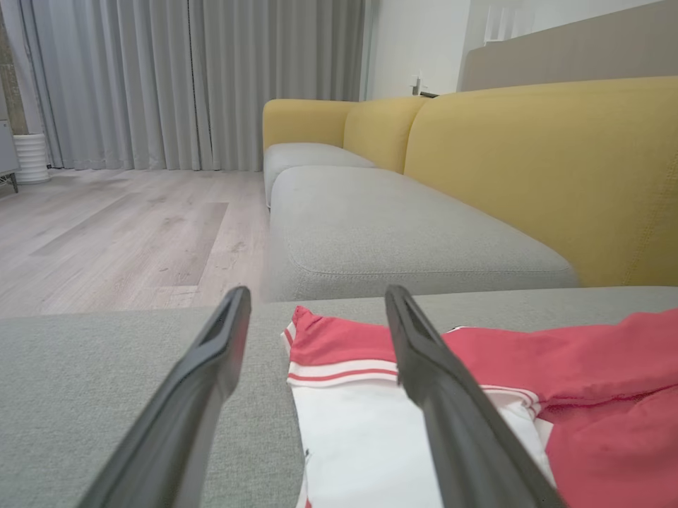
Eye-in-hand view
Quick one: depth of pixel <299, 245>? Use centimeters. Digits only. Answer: 63.4
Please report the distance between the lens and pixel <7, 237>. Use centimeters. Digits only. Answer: 144.4
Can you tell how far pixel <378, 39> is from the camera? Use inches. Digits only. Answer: 111.9
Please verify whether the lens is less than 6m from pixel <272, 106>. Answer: yes
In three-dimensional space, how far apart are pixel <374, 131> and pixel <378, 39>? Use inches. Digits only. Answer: 54.4
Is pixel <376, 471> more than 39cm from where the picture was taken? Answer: no
